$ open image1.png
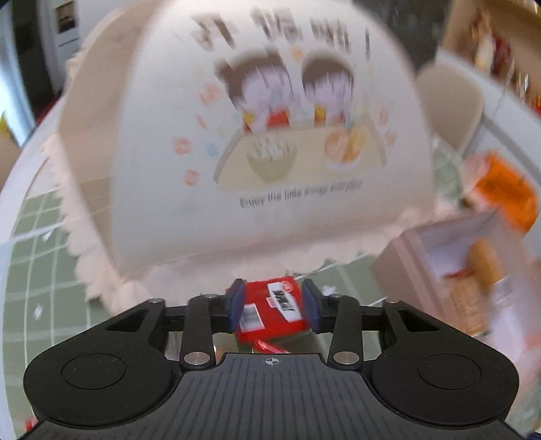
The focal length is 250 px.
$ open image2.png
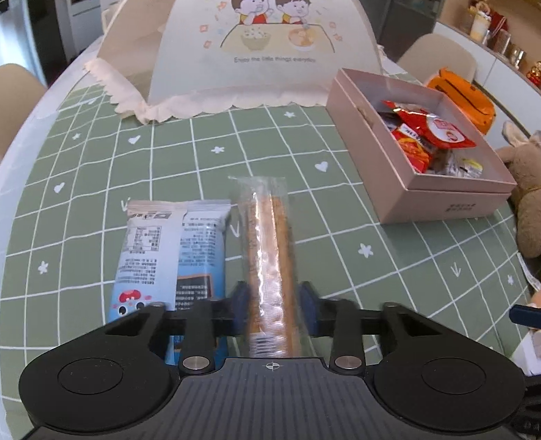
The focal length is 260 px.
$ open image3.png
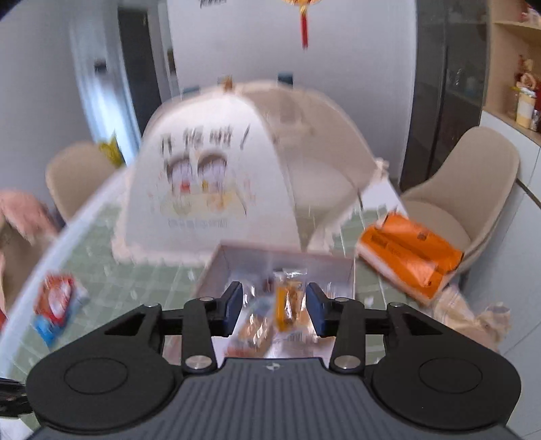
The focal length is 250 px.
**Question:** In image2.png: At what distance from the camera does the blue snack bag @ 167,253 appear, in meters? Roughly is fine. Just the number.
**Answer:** 0.18

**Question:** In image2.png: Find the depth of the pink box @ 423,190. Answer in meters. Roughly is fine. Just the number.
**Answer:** 0.19

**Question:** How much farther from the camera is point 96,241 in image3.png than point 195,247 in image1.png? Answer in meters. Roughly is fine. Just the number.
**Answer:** 0.31

